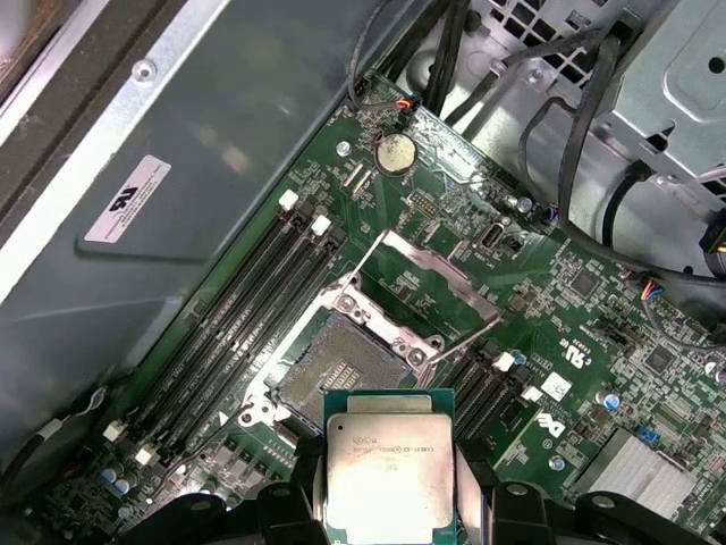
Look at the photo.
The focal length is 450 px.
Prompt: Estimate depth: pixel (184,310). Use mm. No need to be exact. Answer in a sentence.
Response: From the viewpoint of this photo, pixel (184,310) is 240 millimeters away.

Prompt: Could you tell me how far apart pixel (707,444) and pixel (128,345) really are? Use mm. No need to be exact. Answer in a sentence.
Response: The actual distance between pixel (707,444) and pixel (128,345) is close to 312 millimeters.

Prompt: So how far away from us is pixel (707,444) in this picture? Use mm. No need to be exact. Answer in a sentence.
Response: The z-distance from the camera to pixel (707,444) is 242 millimeters.

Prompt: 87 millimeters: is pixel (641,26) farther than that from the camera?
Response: yes

